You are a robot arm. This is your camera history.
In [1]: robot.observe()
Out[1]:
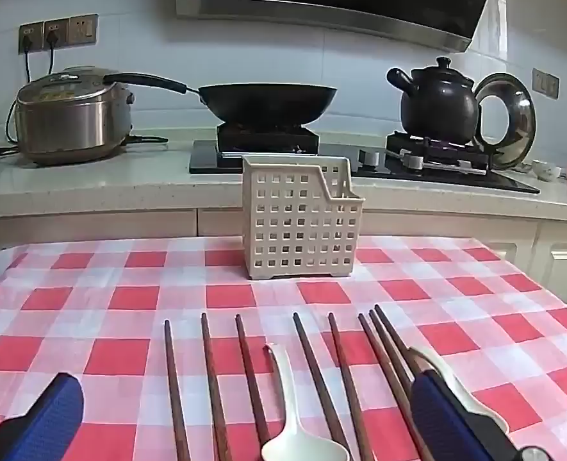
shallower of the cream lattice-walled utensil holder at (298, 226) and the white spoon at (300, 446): The white spoon
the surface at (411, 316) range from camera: 43cm
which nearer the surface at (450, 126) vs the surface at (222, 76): The surface at (450, 126)
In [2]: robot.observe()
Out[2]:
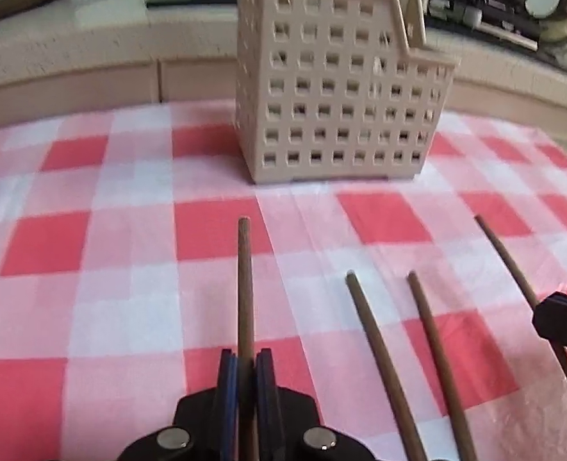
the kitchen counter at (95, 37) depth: 29cm
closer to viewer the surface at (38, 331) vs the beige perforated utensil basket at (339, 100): The surface at (38, 331)
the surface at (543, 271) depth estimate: 25cm
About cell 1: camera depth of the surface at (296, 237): 50cm
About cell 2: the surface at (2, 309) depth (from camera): 17cm
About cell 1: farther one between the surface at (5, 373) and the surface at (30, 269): The surface at (30, 269)
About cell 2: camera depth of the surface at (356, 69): 24cm
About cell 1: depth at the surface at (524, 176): 107cm
